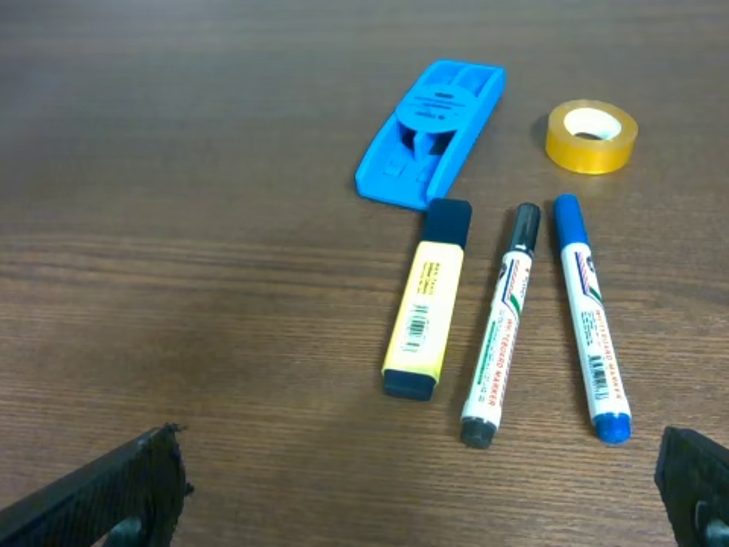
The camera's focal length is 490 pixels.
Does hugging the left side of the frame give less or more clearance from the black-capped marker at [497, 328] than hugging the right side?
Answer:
More
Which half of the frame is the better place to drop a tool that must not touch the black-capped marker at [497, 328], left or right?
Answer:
Left
